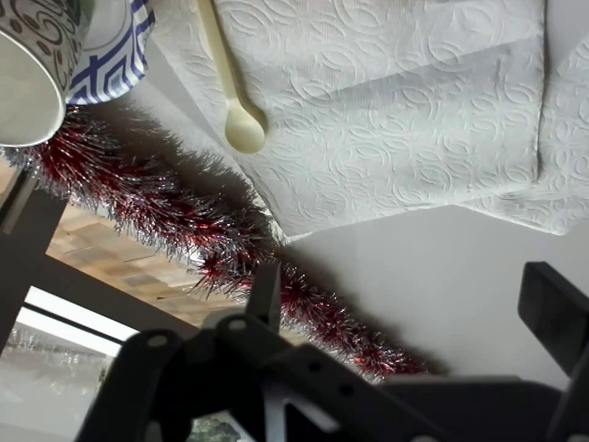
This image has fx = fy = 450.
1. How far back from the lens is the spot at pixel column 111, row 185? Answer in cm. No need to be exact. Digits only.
41
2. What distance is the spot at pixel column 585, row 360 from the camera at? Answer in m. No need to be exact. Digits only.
0.09
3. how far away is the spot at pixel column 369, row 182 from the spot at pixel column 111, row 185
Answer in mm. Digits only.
244
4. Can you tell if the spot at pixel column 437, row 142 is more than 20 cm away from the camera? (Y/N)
Y
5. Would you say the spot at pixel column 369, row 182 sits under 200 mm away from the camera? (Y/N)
N
